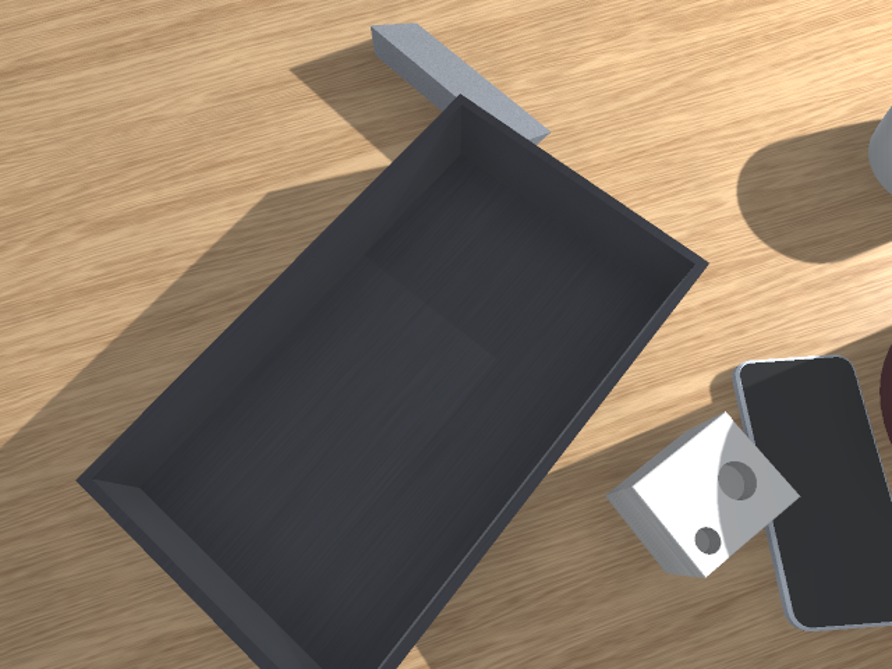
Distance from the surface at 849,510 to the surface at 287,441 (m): 0.318 metres
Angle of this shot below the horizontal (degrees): 71 deg
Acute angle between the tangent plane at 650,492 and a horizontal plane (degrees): 1 deg
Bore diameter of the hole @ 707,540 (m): 0.012 metres
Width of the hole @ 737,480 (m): 0.019 metres
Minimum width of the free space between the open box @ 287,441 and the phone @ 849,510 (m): 0.052 metres
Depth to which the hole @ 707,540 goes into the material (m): 0.014 metres
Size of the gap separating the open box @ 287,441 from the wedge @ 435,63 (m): 0.009 metres
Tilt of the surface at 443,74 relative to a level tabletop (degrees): 33 deg
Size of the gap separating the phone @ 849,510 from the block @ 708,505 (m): 0.006 metres
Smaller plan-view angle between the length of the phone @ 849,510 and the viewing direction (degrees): 2 deg
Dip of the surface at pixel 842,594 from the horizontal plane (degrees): 0 deg
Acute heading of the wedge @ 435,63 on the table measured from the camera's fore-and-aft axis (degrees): 42 deg
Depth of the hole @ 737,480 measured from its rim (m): 0.014 metres
